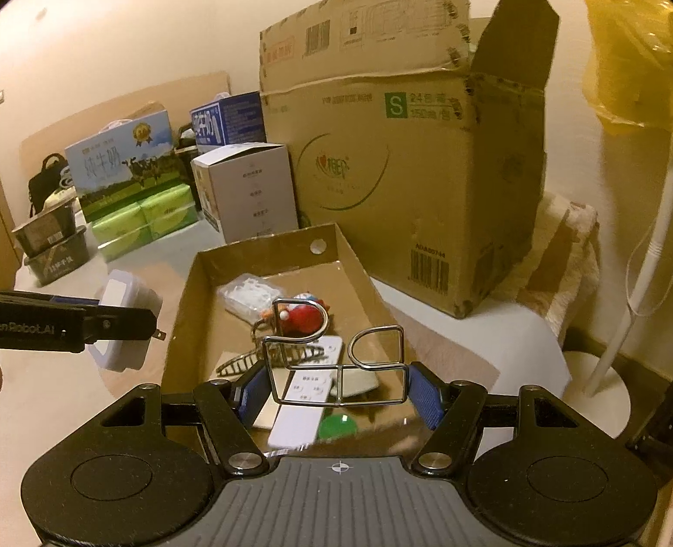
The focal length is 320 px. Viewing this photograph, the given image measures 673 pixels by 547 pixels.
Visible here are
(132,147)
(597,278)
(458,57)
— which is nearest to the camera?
(458,57)

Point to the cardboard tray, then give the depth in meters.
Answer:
(187, 295), 0.359 meters

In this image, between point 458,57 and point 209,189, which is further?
point 209,189

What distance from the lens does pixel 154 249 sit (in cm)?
63.6

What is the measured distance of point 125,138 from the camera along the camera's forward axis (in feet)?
1.938

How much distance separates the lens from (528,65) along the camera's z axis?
10.83 inches

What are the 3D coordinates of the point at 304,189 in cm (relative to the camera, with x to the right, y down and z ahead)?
(-5.0, -13.3, 49.9)

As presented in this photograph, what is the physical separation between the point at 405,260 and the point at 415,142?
145 mm

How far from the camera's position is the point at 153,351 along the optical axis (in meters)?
0.363

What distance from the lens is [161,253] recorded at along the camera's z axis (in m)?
0.616

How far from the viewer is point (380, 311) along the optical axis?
31.9 cm

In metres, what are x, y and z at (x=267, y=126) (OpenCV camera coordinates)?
(-0.118, -0.255, 0.513)

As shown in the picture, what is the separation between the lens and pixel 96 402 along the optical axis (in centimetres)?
28.8

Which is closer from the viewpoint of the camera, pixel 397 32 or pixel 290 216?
pixel 397 32

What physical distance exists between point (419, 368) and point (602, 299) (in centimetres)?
93.4

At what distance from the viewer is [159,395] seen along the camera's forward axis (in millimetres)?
77

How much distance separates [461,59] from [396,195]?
17.1 centimetres

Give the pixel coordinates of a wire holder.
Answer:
(338, 369)

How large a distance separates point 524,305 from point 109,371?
0.542 m
